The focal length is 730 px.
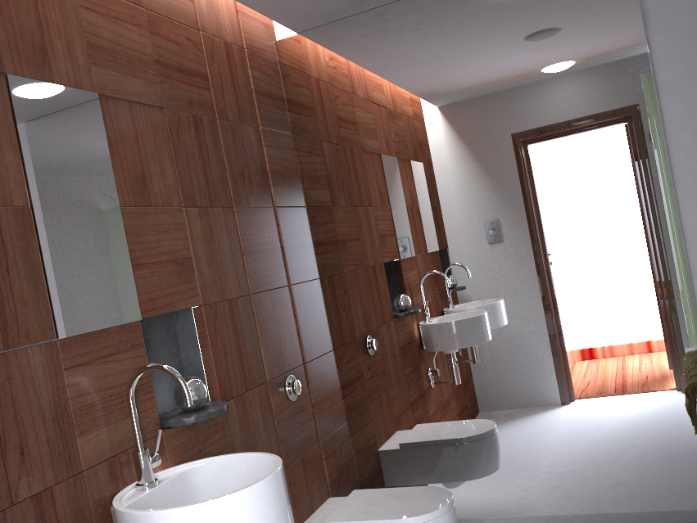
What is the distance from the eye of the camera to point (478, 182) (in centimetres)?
288

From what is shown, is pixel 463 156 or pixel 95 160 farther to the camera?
pixel 463 156

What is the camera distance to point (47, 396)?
165cm

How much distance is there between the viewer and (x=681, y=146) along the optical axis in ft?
8.65

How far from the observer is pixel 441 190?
9.64 ft

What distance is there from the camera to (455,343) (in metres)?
2.96

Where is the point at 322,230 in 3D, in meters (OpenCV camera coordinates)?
(-0.11, -0.13, 3.13)

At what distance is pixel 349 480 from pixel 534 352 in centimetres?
95

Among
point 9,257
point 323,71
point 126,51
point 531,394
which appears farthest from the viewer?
point 323,71

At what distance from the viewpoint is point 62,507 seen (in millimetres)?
1626

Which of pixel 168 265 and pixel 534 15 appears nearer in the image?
pixel 168 265

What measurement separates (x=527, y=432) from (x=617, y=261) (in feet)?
2.48

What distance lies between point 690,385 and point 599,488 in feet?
1.73

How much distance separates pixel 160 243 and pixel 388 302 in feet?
3.87

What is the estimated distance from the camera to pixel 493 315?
290 cm

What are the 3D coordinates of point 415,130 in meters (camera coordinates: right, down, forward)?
(0.27, -0.53, 2.96)

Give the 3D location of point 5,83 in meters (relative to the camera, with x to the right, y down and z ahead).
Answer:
(-0.80, -0.42, 1.70)

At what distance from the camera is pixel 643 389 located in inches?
107

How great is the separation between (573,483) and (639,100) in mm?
1473

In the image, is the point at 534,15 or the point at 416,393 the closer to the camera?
the point at 534,15

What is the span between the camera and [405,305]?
3024mm

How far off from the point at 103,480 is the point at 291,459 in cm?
98

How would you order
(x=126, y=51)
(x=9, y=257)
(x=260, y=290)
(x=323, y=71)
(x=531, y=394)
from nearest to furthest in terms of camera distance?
(x=9, y=257) → (x=126, y=51) → (x=260, y=290) → (x=531, y=394) → (x=323, y=71)
